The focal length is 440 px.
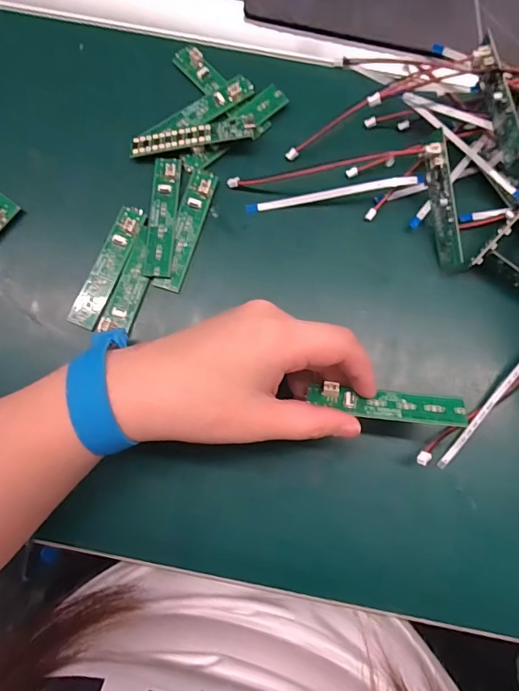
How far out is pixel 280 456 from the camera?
0.276 meters

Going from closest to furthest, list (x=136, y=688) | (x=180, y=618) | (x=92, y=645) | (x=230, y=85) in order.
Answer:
1. (x=136, y=688)
2. (x=92, y=645)
3. (x=180, y=618)
4. (x=230, y=85)

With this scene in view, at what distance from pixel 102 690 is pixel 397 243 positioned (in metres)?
0.280

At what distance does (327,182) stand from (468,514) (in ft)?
0.749

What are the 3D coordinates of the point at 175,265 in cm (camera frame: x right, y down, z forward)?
(-5.4, -5.1, 27.9)

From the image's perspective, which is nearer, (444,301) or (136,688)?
(136,688)

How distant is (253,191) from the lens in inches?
11.48

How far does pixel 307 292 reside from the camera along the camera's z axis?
0.938 ft

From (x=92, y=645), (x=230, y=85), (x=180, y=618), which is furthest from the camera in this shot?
(x=230, y=85)

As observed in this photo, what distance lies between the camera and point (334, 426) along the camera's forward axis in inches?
8.82

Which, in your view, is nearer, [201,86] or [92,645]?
[92,645]

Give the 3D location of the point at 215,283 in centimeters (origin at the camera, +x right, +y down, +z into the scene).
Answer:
(-2.8, -4.0, 28.2)

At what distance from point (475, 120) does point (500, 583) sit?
28.6 cm

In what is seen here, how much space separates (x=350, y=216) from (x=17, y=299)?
0.222m

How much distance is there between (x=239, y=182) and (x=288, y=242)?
5.1 centimetres

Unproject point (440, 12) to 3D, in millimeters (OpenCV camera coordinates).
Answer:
(128, -234, 307)

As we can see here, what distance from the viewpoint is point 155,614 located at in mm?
253

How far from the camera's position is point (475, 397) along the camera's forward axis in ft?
0.885

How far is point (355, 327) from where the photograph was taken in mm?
279

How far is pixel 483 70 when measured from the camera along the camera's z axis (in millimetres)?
266

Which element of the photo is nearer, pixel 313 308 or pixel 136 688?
pixel 136 688

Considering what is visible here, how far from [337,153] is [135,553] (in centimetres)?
29.1

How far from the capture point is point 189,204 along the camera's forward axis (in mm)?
285
